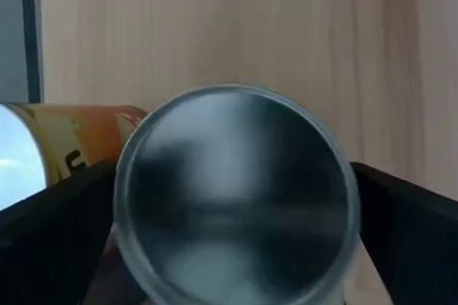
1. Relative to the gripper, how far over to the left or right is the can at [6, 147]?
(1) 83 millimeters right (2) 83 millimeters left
(2) 83 millimeters left
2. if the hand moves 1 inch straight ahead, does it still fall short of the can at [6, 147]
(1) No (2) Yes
(1) No
